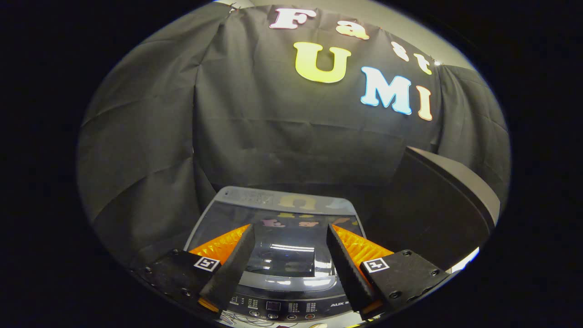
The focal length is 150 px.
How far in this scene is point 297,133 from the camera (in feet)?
2.513

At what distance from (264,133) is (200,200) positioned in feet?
1.748

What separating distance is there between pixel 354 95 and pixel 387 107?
0.730ft

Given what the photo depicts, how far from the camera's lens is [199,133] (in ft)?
1.997

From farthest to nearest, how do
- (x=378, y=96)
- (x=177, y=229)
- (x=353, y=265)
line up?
(x=378, y=96) → (x=177, y=229) → (x=353, y=265)

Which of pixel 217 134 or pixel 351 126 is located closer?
pixel 217 134

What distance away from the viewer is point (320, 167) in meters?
0.847

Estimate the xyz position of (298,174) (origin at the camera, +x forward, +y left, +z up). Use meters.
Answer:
(0.858, -0.038, -0.069)

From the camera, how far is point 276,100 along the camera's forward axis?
677 mm

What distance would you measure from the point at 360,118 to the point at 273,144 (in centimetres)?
50.6

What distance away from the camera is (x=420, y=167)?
0.204 m

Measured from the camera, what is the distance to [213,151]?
670mm

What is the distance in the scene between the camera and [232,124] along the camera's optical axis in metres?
0.658

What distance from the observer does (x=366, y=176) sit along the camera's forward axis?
0.864 metres

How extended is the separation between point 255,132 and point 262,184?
32.8 cm

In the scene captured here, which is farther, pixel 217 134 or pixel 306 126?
pixel 306 126

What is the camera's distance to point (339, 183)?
88.8cm

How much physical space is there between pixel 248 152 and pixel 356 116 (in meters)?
0.623

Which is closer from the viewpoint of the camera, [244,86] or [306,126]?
[244,86]

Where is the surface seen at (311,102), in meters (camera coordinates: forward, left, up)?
(0.711, -0.100, 0.367)

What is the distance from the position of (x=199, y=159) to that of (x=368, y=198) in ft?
3.593

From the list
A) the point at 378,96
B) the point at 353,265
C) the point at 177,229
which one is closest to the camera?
the point at 353,265

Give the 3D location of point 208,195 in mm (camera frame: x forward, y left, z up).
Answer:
(720, 463, -197)
